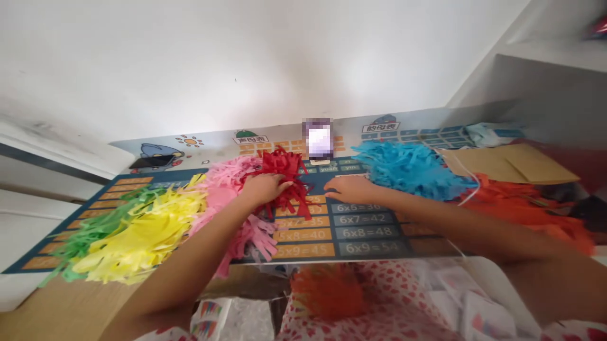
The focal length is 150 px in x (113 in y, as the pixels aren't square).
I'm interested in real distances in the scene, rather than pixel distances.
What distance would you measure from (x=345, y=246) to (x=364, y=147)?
425mm

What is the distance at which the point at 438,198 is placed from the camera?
0.346m

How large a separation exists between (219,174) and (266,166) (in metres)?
0.143

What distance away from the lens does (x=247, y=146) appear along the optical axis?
2.017 ft

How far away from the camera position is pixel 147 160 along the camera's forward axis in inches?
25.00

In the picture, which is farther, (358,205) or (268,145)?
(268,145)

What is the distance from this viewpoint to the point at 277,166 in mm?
488

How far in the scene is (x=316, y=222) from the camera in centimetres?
37.3

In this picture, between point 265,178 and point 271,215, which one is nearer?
point 265,178

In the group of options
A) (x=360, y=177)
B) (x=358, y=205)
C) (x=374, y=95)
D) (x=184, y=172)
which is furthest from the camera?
(x=184, y=172)

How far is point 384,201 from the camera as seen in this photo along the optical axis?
0.285 metres

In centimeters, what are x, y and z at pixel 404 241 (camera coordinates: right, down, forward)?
(21.3, 20.9, 32.7)

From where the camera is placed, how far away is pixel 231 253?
330 mm

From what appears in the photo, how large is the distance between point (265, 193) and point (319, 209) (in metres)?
0.159

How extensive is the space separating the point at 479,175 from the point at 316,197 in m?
0.395

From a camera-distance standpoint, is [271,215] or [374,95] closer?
[271,215]

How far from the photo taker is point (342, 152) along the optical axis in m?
0.539

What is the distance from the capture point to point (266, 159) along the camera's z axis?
50.5cm

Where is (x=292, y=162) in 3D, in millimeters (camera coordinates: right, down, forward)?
(-50, -34, 511)

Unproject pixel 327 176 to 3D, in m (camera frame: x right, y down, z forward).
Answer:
(0.064, 0.027, 0.472)

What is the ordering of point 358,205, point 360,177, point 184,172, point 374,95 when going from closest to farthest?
1. point 360,177
2. point 358,205
3. point 374,95
4. point 184,172

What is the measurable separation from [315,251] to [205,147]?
622 mm

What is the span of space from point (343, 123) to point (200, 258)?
1.890ft
